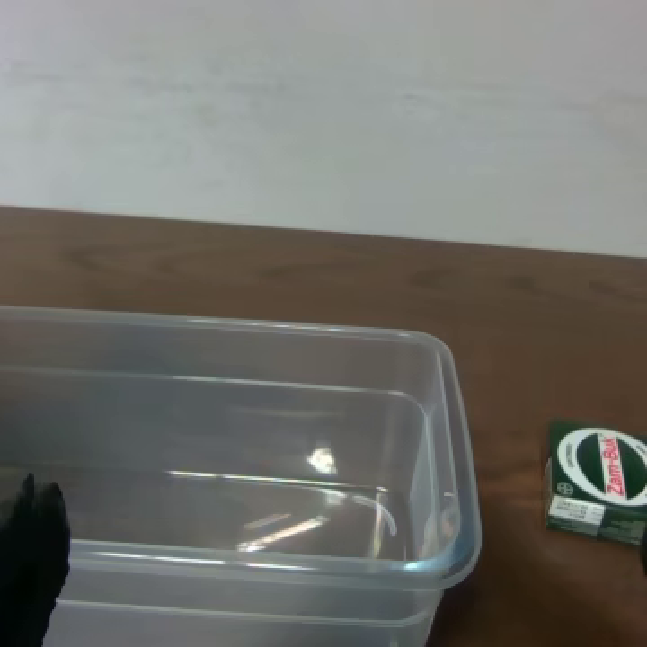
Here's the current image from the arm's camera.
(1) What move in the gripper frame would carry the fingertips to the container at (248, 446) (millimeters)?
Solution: The TCP reaches the container at (248, 446) after a tool-frame translation of 57 mm to the left, 117 mm down and 180 mm forward.
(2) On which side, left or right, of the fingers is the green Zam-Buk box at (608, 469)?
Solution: Easy: right.
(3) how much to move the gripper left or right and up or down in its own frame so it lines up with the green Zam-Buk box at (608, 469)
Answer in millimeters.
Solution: It's 130 mm to the right and 124 mm down in the gripper's frame.
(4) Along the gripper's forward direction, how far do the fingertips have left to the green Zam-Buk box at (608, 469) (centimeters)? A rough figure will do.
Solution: Roughly 17 cm.
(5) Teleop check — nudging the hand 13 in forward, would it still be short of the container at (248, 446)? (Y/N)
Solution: N
